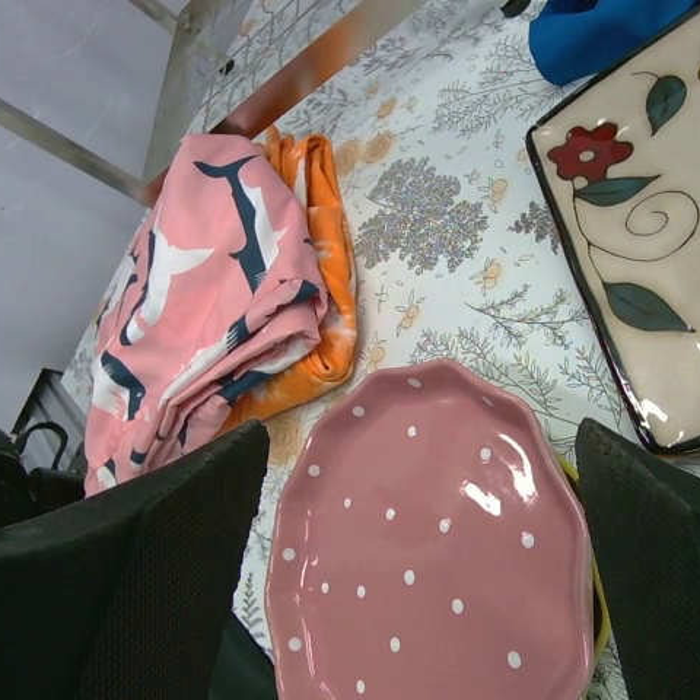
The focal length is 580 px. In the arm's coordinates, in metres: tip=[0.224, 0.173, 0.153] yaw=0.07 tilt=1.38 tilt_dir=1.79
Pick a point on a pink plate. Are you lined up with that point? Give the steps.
Pink plate: pixel (429, 569)
Spot straight below the gripper: (569, 493)
Error right in the picture ≈ -0.082 m
Error up in the picture ≈ -0.019 m
Picture right, in the arm's axes = (cos(yaw), sin(yaw)) = (cos(0.07), sin(0.07)) = (0.998, 0.070)
Picture up, in the arm's axes = (-sin(yaw), cos(yaw)) = (-0.070, 0.998)
Move = error right × picture right + error up × picture up = -0.082 × (0.998, 0.070) + (-0.019) × (-0.070, 0.998) = (-0.081, -0.025) m
New position = tip + move = (0.224, 0.173) + (-0.081, -0.025) = (0.143, 0.148) m
Distance to move = √((-0.081)² + (-0.025)²) = 0.085 m
Lined up (within 0.02 m)? 0.085 ≥ 0.02, so no
